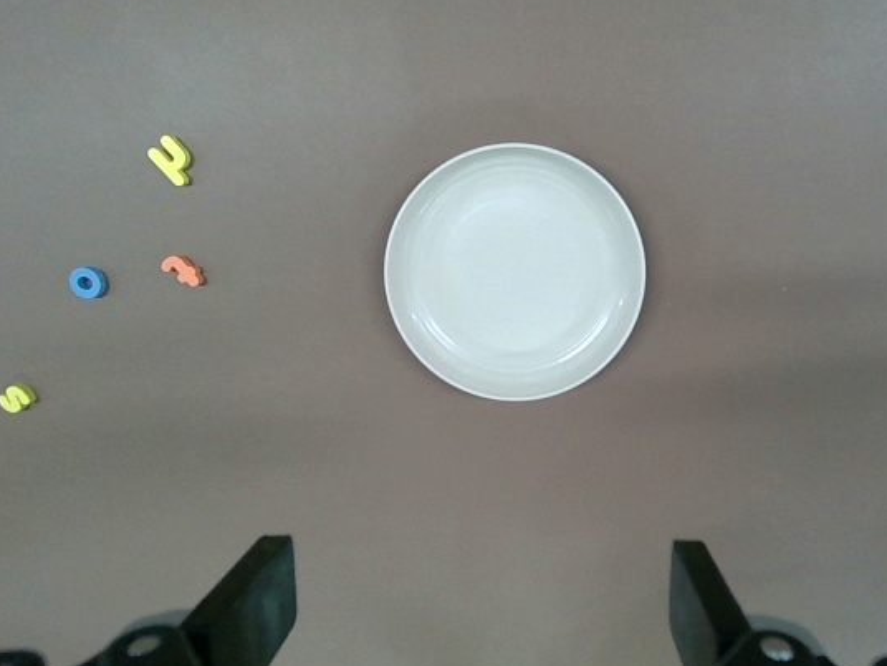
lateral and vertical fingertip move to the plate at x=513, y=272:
right 0.00 m, then up 0.06 m
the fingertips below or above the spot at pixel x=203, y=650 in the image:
above
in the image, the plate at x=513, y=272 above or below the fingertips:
above
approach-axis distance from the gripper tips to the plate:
0.35 m
